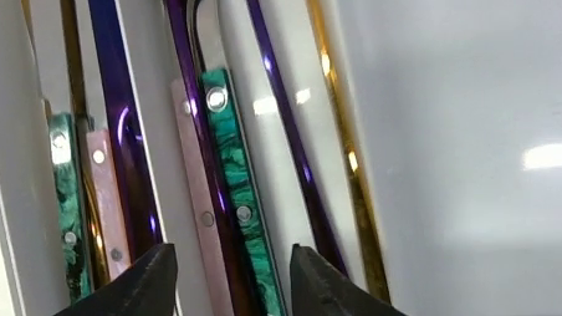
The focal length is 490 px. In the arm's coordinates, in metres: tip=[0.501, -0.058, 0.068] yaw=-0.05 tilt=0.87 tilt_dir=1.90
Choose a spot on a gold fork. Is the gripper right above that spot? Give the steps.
Gold fork: at (335, 102)
Going straight down, the gripper lands at: (287, 230)
Gap right in the picture ≈ 0.019 m
Gap up in the picture ≈ 0.051 m
Picture right, in the arm's axes = (cos(yaw), sin(yaw)) = (cos(-0.05), sin(-0.05)) = (0.999, -0.050)
Picture up, in the arm's axes = (-sin(yaw), cos(yaw)) = (0.050, 0.999)
Move = gap right × picture right + gap up × picture up = 0.019 × (0.999, -0.050) + 0.051 × (0.050, 0.999) = (0.022, 0.050) m
Goal = tip + move = (0.501, -0.058) + (0.022, 0.050) = (0.523, -0.008) m
Length of the move = √(0.022² + 0.050²) = 0.055 m
Lined up (within 0.02 m)? 0.055 ≥ 0.02, so no
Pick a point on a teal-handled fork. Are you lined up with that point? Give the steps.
Teal-handled fork: at (241, 189)
Going straight down, the gripper lands at: (287, 230)
Gap right in the picture ≈ -0.018 m
Gap up in the picture ≈ 0.017 m
Picture right, in the arm's axes = (cos(yaw), sin(yaw)) = (cos(-0.05), sin(-0.05)) = (0.999, -0.050)
Picture up, in the arm's axes = (-sin(yaw), cos(yaw)) = (0.050, 0.999)
Move = gap right × picture right + gap up × picture up = -0.018 × (0.999, -0.050) + 0.017 × (0.050, 0.999) = (-0.017, 0.018) m
Goal = tip + move = (0.501, -0.058) + (-0.017, 0.018) = (0.484, -0.040) m
Length of the move = √((-0.017)² + 0.018²) = 0.025 m
Lined up (within 0.02 m)? 0.025 ≥ 0.02, so no
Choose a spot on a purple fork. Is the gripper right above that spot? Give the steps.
Purple fork: at (198, 127)
Going straight down, the gripper lands at: (287, 230)
Gap right in the picture ≈ -0.036 m
Gap up in the picture ≈ 0.042 m
Picture right, in the arm's axes = (cos(yaw), sin(yaw)) = (cos(-0.05), sin(-0.05)) = (0.999, -0.050)
Picture up, in the arm's axes = (-sin(yaw), cos(yaw)) = (0.050, 0.999)
Move = gap right × picture right + gap up × picture up = -0.036 × (0.999, -0.050) + 0.042 × (0.050, 0.999) = (-0.034, 0.044) m
Goal = tip + move = (0.501, -0.058) + (-0.034, 0.044) = (0.467, -0.014) m
Length of the move = √((-0.034)² + 0.044²) = 0.056 m
Lined up (within 0.02 m)? 0.056 ≥ 0.02, so no
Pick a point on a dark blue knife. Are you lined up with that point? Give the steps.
Dark blue knife: at (105, 65)
Going straight down, the gripper lands at: (287, 230)
Gap right in the picture ≈ -0.087 m
Gap up in the picture ≈ 0.073 m
Picture right, in the arm's axes = (cos(yaw), sin(yaw)) = (cos(-0.05), sin(-0.05)) = (0.999, -0.050)
Picture up, in the arm's axes = (-sin(yaw), cos(yaw)) = (0.050, 0.999)
Move = gap right × picture right + gap up × picture up = -0.087 × (0.999, -0.050) + 0.073 × (0.050, 0.999) = (-0.083, 0.077) m
Goal = tip + move = (0.501, -0.058) + (-0.083, 0.077) = (0.418, 0.019) m
Length of the move = √((-0.083)² + 0.077²) = 0.113 m
Lined up (within 0.02 m)? 0.113 ≥ 0.02, so no
